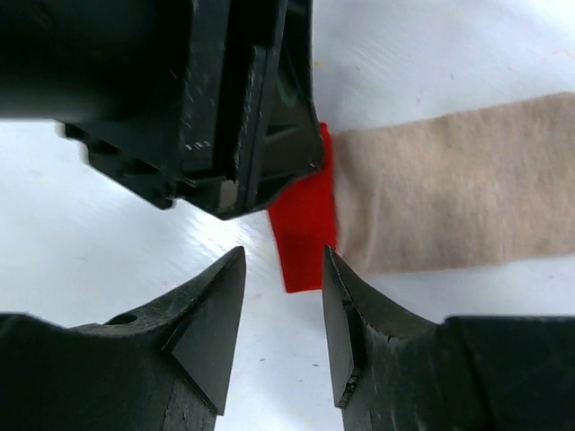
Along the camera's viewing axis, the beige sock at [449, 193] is 7.4 inches out.
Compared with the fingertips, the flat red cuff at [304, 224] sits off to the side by 0.4 inches to the right.
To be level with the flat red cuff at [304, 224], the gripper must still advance 1.5 inches.
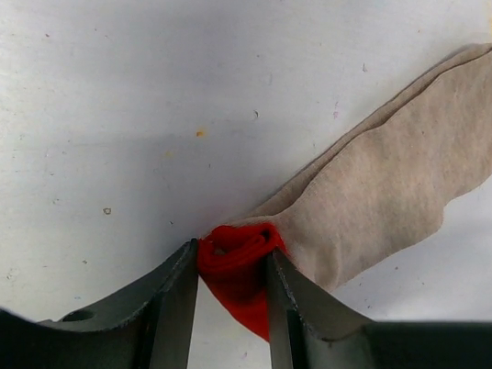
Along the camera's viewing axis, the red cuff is 5.5 inches out.
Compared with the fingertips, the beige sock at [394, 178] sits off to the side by 3.1 inches to the right.
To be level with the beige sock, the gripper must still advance 1.7 inches.
